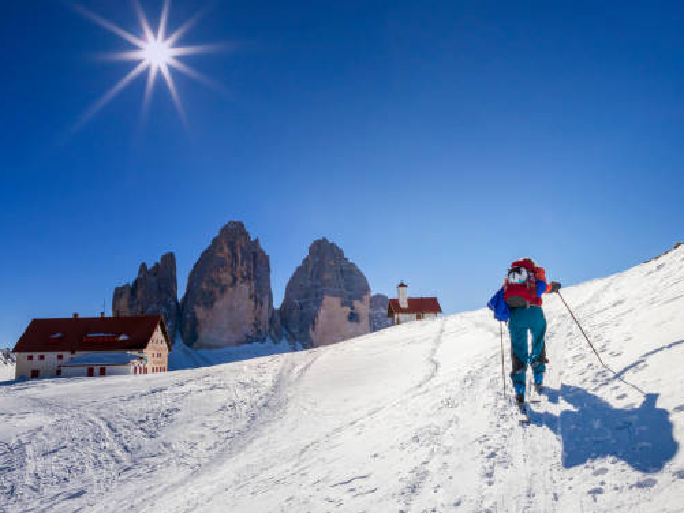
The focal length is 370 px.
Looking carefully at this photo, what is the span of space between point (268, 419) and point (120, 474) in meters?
3.42

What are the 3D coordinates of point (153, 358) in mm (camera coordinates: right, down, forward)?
(-23079, 12675, 47381)

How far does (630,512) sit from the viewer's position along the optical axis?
97.6 inches

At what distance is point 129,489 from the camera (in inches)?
293

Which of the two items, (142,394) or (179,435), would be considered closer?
(179,435)

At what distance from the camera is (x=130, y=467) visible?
334 inches

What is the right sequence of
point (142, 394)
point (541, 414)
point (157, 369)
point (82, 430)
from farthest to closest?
point (157, 369), point (142, 394), point (82, 430), point (541, 414)

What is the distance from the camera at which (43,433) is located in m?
10.6

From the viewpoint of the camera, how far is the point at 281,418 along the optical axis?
1016 centimetres

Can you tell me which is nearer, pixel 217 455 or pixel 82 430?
pixel 217 455

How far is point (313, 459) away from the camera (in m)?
6.17

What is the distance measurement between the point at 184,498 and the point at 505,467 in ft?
17.5

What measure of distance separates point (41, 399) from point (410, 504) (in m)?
16.4

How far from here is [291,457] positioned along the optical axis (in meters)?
6.75

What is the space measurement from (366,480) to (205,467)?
4.85m

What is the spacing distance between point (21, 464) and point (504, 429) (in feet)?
34.8

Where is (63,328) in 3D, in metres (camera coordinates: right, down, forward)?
(-33.38, 8.75, 47.12)

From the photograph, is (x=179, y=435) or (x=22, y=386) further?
(x=22, y=386)

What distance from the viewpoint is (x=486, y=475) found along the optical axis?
377 centimetres

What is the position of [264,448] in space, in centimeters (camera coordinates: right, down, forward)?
(-164, 413, 802)

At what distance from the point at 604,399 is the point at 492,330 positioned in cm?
990

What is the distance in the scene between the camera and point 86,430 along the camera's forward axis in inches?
419

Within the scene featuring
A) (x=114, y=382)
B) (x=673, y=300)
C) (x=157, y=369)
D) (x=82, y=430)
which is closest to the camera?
(x=673, y=300)
